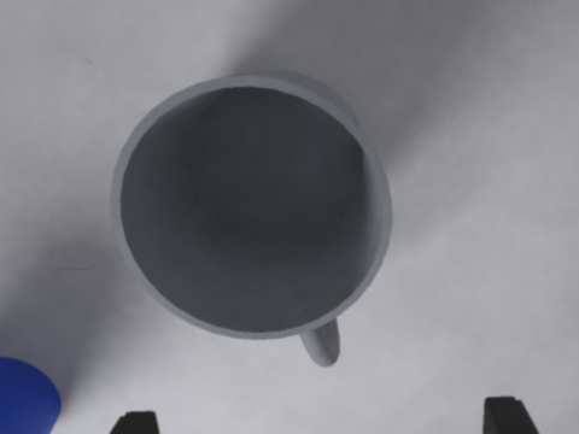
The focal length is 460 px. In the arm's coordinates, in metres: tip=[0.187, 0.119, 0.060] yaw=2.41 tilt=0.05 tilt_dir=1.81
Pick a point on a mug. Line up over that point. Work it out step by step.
Mug: at (253, 207)
Going straight down, the gripper lands at: (322, 240)
Gap right in the picture ≈ -0.034 m
Gap up in the picture ≈ 0.021 m
Picture right, in the arm's axes = (cos(yaw), sin(yaw)) = (cos(2.41), sin(2.41)) = (-0.744, 0.668)
Picture up, in the arm's axes = (-sin(yaw), cos(yaw)) = (-0.668, -0.744)
Move = gap right * picture right + gap up * picture up = -0.034 * (-0.744, 0.668) + 0.021 * (-0.668, -0.744) = (0.011, -0.038) m
Goal = tip + move = (0.187, 0.119) + (0.011, -0.038) = (0.198, 0.081) m
Length of the move = sqrt(0.011^2 + (-0.038)^2) = 0.040 m
Lined up before the move (within 0.02 m)? 0.040 >= 0.02, so no
